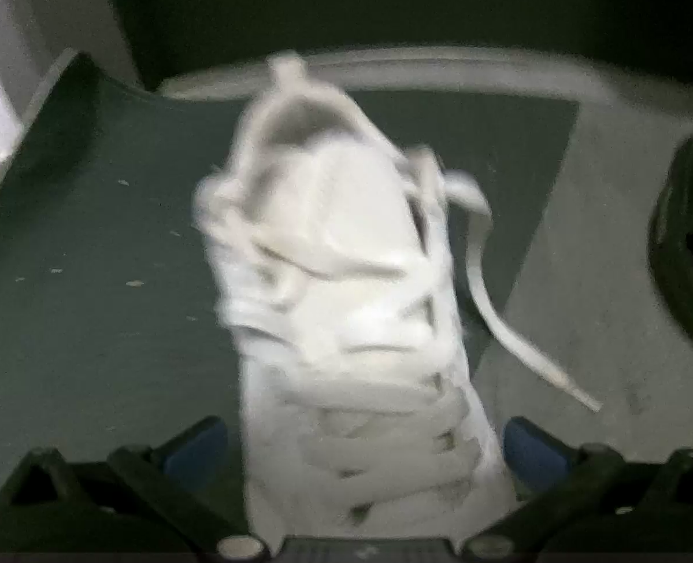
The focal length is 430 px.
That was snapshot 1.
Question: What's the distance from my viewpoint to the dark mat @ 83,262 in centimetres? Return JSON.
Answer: {"result_cm": 29.2}

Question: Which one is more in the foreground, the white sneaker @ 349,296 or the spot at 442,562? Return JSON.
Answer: {"result": "spot at 442,562"}

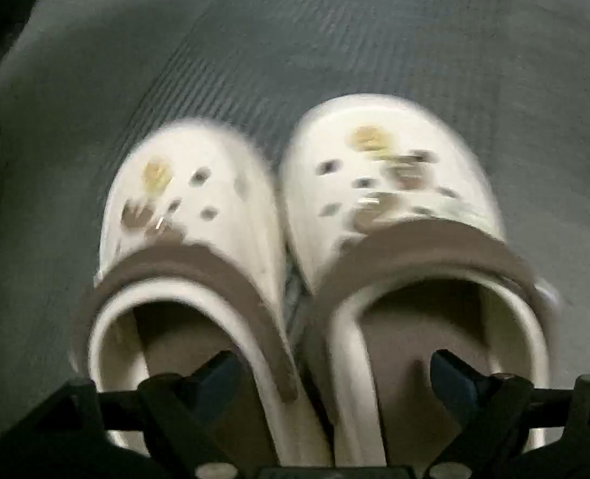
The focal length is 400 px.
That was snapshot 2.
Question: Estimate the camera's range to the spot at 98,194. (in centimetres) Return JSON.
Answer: {"result_cm": 21.2}

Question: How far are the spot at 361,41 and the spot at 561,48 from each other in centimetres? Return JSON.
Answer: {"result_cm": 16.7}

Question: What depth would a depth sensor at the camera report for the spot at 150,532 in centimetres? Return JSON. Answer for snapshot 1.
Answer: {"result_cm": 6.1}

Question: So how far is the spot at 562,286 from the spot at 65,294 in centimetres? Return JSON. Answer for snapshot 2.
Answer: {"result_cm": 25.4}

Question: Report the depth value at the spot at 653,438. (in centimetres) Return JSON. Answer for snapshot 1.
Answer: {"result_cm": 16.5}

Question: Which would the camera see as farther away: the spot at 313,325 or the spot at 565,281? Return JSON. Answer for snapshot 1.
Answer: {"result": "spot at 565,281"}

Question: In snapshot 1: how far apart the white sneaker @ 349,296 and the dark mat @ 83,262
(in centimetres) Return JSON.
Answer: {"result_cm": 26.4}

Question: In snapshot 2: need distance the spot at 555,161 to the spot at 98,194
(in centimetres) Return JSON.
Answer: {"result_cm": 26.5}

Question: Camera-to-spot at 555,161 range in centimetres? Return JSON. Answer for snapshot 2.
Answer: {"result_cm": 19.5}

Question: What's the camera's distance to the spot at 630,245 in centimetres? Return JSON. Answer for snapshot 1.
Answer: {"result_cm": 24.1}

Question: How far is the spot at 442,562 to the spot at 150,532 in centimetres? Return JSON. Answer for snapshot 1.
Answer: {"result_cm": 5.1}

